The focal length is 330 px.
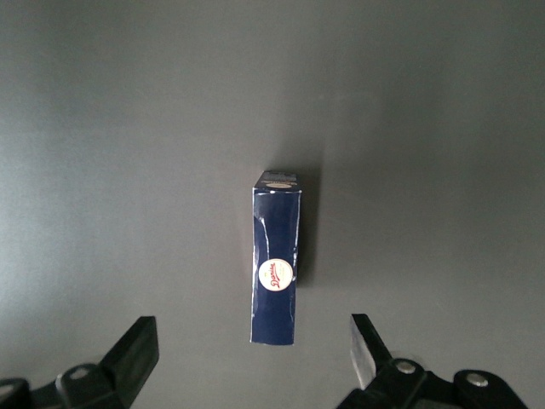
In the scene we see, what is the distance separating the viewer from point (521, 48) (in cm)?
36.5

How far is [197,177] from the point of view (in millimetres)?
406

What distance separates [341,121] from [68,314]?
1.456 ft

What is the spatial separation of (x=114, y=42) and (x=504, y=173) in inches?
18.98

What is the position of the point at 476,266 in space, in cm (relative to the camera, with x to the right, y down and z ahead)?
(26.1, 7.4, 42.6)

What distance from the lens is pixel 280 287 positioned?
287 millimetres

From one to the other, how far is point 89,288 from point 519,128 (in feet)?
1.889

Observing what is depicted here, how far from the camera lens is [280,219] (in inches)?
10.88

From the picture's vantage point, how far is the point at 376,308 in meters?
0.443

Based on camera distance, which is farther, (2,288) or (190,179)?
(2,288)

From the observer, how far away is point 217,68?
375 mm

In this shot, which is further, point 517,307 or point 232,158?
point 517,307

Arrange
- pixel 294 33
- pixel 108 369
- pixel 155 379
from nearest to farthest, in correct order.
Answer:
pixel 108 369 → pixel 294 33 → pixel 155 379

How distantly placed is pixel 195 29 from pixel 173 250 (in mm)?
265

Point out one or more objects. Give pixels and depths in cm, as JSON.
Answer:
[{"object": "cookie box", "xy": [274, 265], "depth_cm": 28.4}]

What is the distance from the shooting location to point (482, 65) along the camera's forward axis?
37.0cm

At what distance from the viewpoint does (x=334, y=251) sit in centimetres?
42.7

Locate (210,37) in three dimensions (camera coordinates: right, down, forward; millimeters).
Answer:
(-72, -191, 367)
